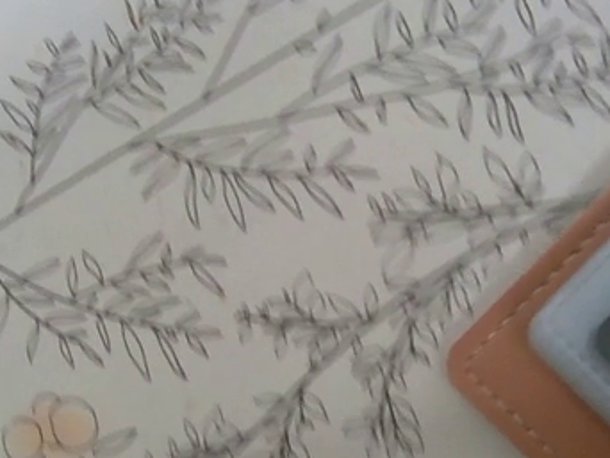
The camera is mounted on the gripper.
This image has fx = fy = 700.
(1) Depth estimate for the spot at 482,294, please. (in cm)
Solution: 10.5
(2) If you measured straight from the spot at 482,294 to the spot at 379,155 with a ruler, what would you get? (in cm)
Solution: 2.7
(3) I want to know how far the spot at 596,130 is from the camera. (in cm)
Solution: 10.5
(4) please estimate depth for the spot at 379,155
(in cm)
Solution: 11.3
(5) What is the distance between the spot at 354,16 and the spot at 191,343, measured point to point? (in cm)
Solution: 5.9
